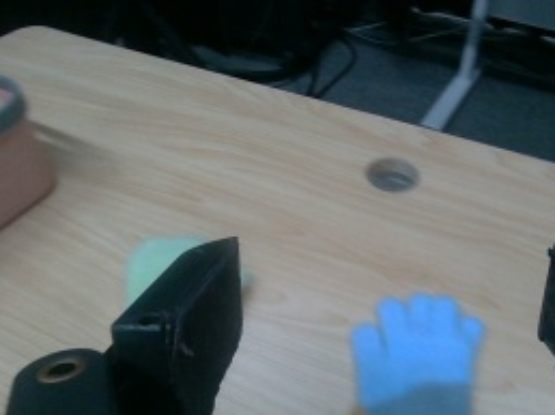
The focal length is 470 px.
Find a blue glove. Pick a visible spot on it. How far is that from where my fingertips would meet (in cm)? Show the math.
Where the fingertips would meet: at (382, 276), depth: about 11.2 cm
Blue glove: at (414, 353), depth: about 30.5 cm
Ahead = object depth - fingertip depth = 30.5 - 11.2 = 19.3 cm
Right of the fingertips: about 3.6 cm
Down from the fingertips: about 6.2 cm
Straight-line distance = sqrt(ahead^2 + right^2 + down^2) = sqrt(19.3^2 + 3.6^2 + 6.2^2) = 20.6 cm
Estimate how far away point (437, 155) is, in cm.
45.9
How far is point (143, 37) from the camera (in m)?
1.436
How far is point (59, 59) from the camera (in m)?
0.560
